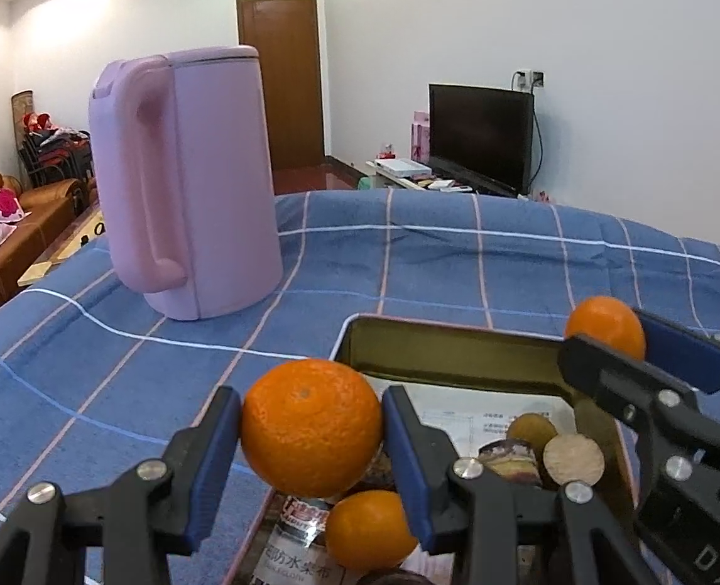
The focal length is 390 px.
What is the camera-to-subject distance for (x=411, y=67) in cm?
229.0

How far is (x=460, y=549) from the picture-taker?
65 mm

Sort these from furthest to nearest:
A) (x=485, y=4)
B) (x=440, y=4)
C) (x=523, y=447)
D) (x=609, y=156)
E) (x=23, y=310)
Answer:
(x=440, y=4) → (x=485, y=4) → (x=609, y=156) → (x=23, y=310) → (x=523, y=447)

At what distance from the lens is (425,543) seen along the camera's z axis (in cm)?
6.6

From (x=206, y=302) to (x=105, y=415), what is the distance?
0.411ft

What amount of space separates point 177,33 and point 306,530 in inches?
170.59

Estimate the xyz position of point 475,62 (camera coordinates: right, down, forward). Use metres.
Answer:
(0.647, -1.205, 1.711)

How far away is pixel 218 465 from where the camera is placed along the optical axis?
0.083 metres

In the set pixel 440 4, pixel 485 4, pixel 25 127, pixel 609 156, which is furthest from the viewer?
pixel 25 127

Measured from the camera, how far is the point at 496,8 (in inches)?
55.91

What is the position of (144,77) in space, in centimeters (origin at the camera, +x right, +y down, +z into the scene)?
(-12.3, -13.0, 17.6)

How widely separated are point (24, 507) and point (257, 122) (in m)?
0.292

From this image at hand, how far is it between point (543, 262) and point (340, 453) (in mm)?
314

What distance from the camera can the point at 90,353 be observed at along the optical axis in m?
0.238

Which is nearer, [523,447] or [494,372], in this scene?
[523,447]

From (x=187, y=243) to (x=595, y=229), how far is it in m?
0.387

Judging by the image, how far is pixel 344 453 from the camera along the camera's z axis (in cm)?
9.8

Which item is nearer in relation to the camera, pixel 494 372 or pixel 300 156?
pixel 494 372

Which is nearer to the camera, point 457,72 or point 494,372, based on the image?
point 494,372

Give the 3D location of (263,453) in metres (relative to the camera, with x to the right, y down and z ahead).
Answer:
(-0.026, 0.046, 0.099)

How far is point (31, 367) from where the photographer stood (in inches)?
7.96

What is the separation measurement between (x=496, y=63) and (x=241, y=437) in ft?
6.625

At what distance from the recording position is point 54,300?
0.845ft
